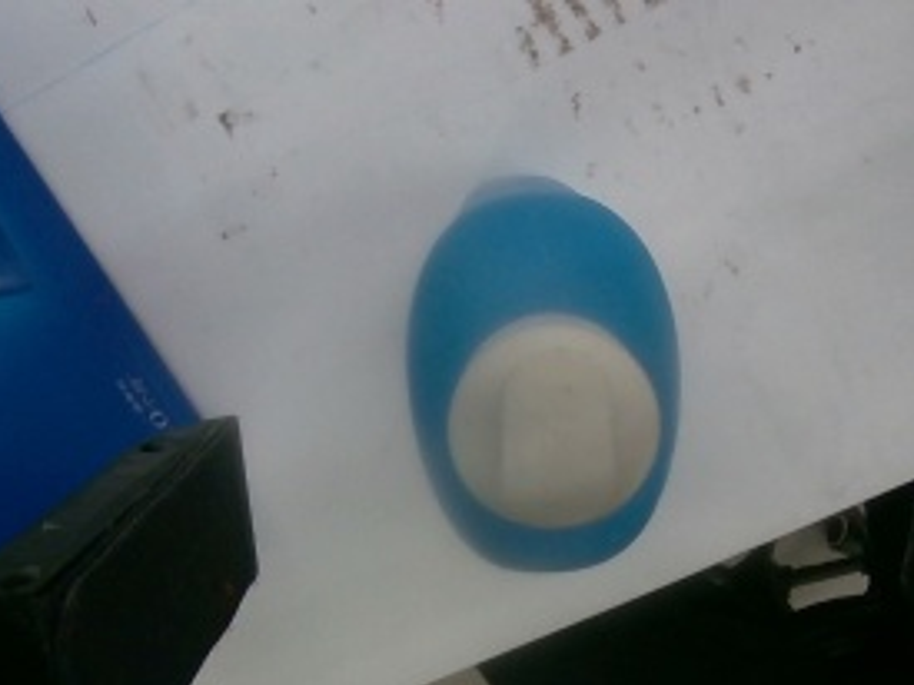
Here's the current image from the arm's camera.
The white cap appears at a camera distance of 10.3 cm.
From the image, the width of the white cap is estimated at 3.1 cm.
